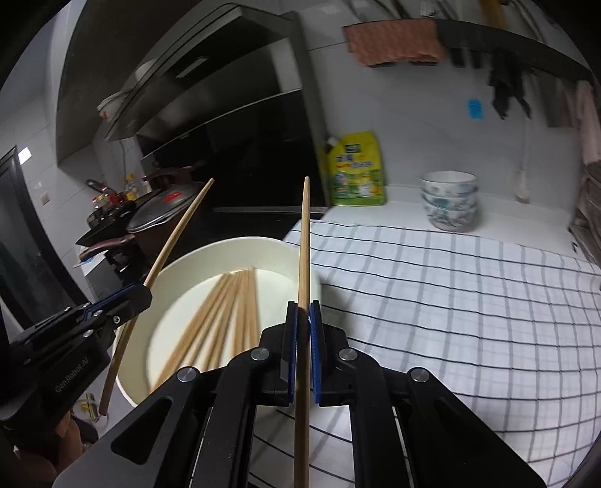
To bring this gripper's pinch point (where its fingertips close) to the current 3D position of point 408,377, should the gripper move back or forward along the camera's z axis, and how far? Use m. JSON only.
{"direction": "back", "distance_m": 0.063}

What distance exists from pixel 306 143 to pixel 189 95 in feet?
1.34

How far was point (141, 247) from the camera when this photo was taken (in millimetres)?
386

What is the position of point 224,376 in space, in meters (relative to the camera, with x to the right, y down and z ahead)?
(-0.025, 0.039, 0.065)

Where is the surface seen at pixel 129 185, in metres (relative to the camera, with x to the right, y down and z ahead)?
(-0.908, -0.374, 0.927)

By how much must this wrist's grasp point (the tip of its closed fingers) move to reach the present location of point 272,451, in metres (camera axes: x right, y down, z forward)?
(-0.030, 0.155, 0.035)

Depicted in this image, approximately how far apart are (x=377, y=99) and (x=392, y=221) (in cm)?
27.4

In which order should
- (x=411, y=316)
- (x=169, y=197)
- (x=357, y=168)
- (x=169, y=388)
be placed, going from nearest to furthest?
(x=169, y=388) → (x=411, y=316) → (x=169, y=197) → (x=357, y=168)

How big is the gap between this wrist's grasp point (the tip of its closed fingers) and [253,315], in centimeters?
17.6

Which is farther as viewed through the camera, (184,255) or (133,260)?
(133,260)

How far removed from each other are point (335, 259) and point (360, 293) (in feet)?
0.29

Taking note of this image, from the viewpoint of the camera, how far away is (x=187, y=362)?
0.808 feet

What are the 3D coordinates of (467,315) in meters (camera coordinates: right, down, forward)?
(0.216, 0.077, 0.236)

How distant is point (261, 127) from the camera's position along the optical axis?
0.48 m

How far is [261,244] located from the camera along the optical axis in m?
0.34

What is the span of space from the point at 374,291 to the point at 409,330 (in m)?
0.08

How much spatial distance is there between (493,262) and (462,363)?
0.643 feet

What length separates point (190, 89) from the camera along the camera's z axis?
0.48 m

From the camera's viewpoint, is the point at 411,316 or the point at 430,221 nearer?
the point at 411,316

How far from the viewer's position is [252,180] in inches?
23.60

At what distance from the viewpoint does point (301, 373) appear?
98 millimetres

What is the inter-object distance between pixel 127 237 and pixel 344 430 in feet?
1.68

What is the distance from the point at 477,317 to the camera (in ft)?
0.75

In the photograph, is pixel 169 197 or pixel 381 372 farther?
pixel 169 197

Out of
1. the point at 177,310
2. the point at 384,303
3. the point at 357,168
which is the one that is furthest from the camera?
the point at 357,168

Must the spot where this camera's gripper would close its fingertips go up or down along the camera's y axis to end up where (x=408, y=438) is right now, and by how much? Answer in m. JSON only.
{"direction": "down", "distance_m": 0.020}

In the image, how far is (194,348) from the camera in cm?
26.4
